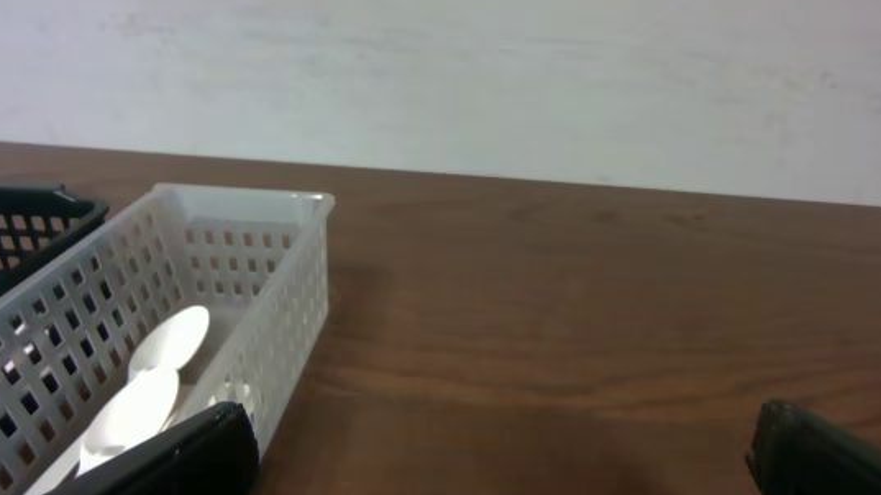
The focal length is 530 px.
> The white basket at pixel (212, 246) — how far ahead of the fingertips along the approach axis? (Unit: centimetres) Tell me briefly.
Looks like 25.3 centimetres.
> How far should the hand move laterally to line up with the black basket at pixel (30, 220)? (Unit: centimetres) Tell me briefly.
29.8 centimetres left, roughly.
> Tell me the sideways offset of the white basket at pixel (212, 246) relative to the end effector. (Unit: centimetres) Tell me briefly.
19.2 centimetres left, roughly.
> In the approach direction, what's the distance between the fingertips and the black basket at pixel (30, 220)? (Unit: centimetres) Answer in a sentence.
That'd be 24.0 centimetres.
